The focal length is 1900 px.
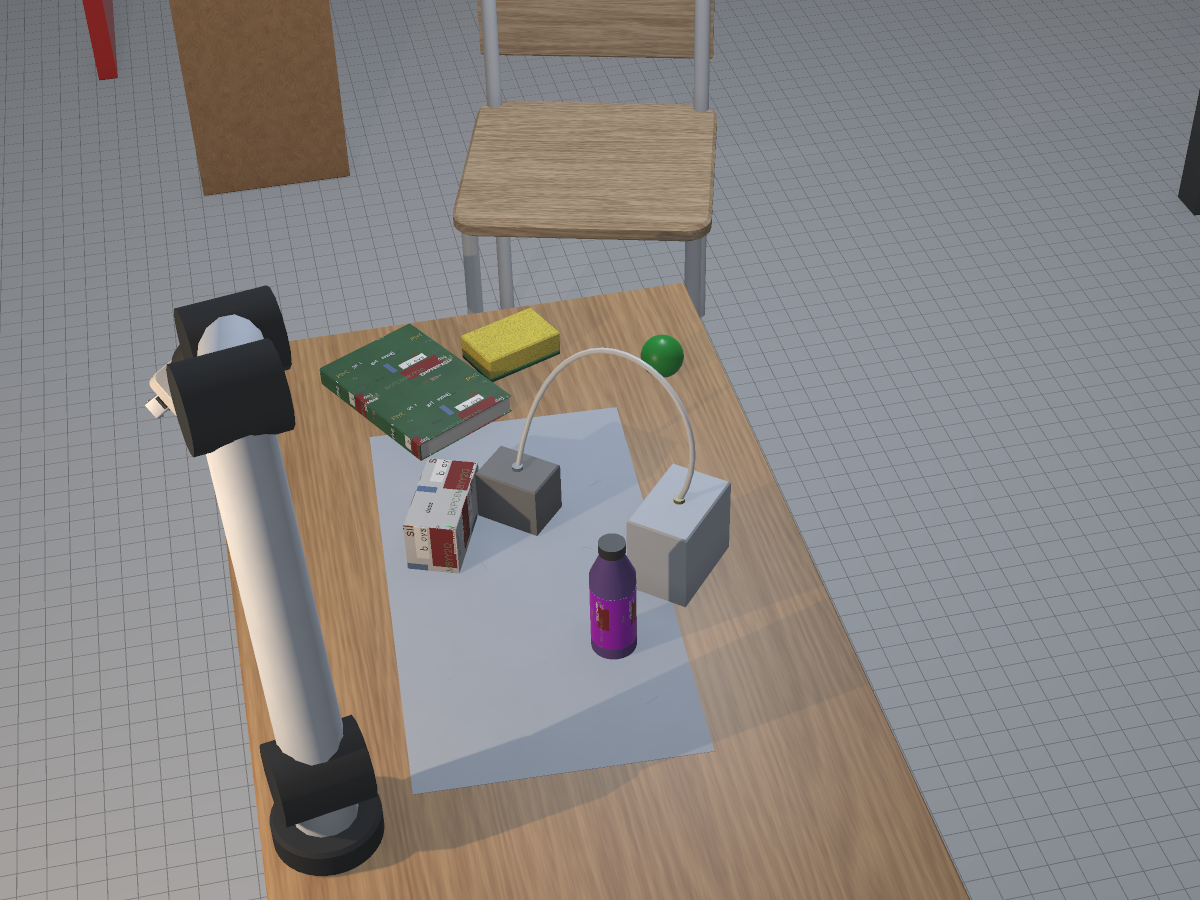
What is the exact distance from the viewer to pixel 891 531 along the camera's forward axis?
3.266 metres

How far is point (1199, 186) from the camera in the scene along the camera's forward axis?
3957 mm

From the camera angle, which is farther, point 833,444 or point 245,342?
point 833,444

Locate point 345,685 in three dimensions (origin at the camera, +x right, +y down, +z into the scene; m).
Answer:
(-0.279, 0.258, 2.088)

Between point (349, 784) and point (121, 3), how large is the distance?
11.500 feet

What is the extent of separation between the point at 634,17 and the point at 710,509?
1482 millimetres

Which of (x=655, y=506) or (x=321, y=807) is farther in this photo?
(x=655, y=506)

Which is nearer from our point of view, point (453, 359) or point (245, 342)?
point (245, 342)

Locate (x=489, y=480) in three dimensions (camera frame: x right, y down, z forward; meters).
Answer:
(-0.131, 0.036, 2.248)

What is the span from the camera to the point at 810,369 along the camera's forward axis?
362.3 centimetres

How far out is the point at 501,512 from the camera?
2.272 m

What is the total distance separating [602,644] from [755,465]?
379 millimetres

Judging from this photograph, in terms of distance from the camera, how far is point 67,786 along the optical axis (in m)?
2.865

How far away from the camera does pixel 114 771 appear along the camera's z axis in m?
2.885

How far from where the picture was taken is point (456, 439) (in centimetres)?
240.9

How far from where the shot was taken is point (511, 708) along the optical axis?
2.056 metres

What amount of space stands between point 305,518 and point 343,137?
1989 mm
